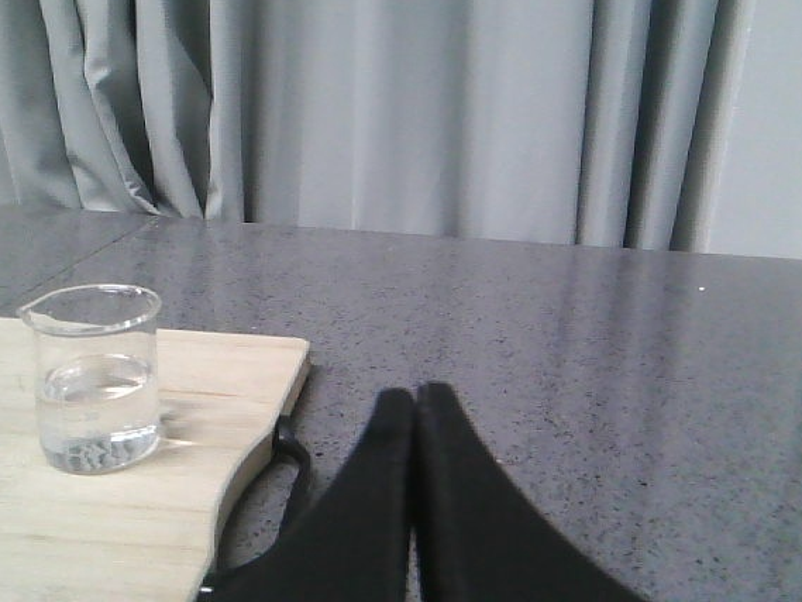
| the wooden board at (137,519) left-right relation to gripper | Left |
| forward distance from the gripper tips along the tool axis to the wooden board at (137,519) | 97 mm |
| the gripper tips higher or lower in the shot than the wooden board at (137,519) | Higher |
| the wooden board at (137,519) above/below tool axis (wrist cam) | Down by 103 mm |
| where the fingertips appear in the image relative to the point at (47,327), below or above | Below |
